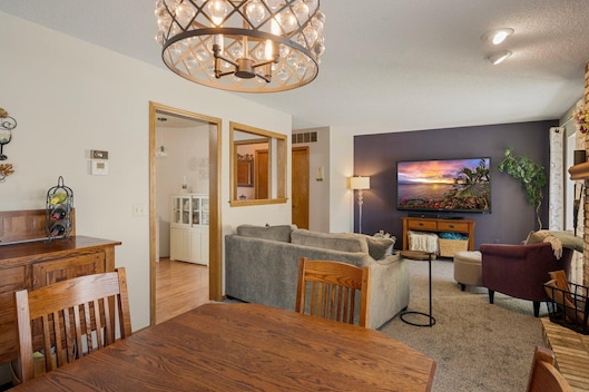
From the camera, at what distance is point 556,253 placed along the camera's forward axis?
10.7 ft

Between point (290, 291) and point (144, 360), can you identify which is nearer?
point (144, 360)

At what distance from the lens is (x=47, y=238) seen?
246cm

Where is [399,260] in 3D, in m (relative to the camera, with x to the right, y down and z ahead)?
(1.02, 0.62, 3.32)

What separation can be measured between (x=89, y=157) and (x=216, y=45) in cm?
208

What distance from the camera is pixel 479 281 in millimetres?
4000

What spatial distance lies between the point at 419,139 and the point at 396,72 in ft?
11.6

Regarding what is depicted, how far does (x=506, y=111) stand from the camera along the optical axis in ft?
16.1

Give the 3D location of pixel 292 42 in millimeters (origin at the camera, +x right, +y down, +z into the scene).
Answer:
(-5, -481, 1075)

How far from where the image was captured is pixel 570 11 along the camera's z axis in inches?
82.7

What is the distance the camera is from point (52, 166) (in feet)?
8.36

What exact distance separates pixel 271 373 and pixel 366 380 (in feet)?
0.96

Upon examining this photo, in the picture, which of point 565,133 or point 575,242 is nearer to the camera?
point 575,242

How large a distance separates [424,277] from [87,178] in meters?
4.24

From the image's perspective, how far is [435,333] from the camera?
3004mm

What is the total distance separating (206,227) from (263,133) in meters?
1.92

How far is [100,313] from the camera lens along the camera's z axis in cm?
144

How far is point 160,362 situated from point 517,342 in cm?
292

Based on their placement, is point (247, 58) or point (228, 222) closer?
point (247, 58)

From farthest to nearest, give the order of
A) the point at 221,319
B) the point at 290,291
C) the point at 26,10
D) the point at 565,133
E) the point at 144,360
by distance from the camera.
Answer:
1. the point at 565,133
2. the point at 290,291
3. the point at 26,10
4. the point at 221,319
5. the point at 144,360

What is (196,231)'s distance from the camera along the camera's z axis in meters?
5.65

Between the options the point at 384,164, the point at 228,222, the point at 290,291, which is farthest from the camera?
the point at 384,164

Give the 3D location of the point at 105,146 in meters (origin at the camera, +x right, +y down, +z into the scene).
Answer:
(-1.53, -0.40, 2.85)
